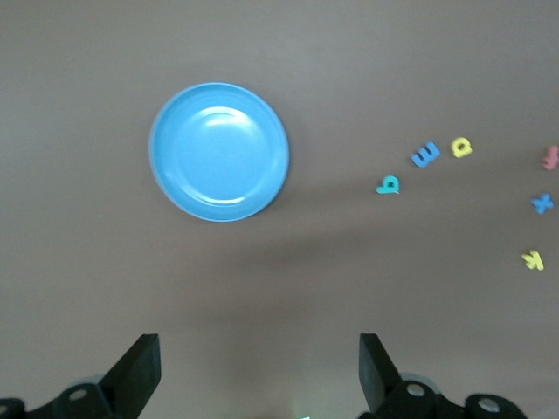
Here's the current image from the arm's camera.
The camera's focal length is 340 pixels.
- In order to align with the empty blue plate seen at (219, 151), should the arm translate left or right?
= left
